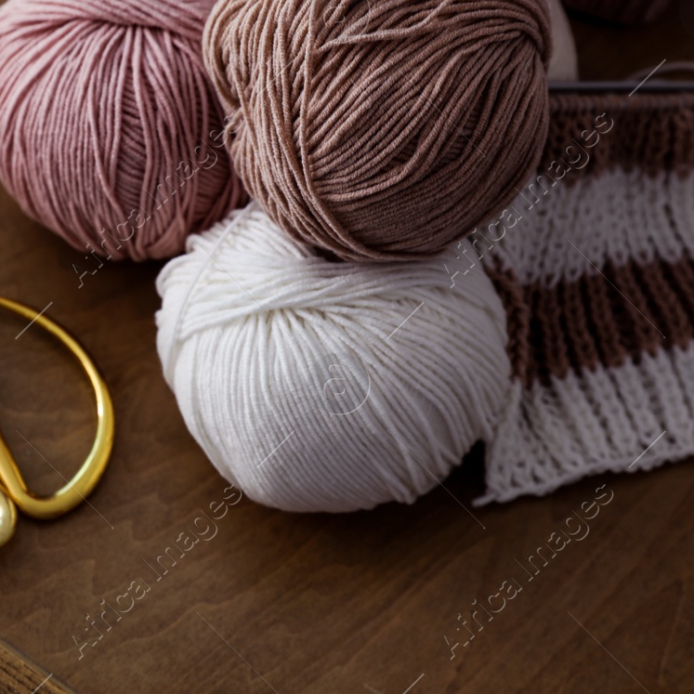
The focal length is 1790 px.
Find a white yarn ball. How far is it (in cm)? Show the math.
Position in the image: (328, 366)
Opposite edges: (155, 319), (497, 413)
Span in pixels = √((497 - 155)² + (413 - 319)²) = 355 px
Physical span ≈ 7.7 cm
Distance = focal length · physical span / span in pixels = 1790 · 7.7 / 355 = 38.8 cm
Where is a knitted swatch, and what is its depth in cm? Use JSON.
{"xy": [662, 302], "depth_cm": 43.3}
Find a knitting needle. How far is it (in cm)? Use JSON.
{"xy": [670, 86], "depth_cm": 45.0}
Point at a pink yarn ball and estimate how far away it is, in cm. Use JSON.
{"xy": [112, 94], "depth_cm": 40.2}
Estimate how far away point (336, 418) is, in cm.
38.2
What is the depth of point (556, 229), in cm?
43.6
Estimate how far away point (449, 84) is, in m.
0.371
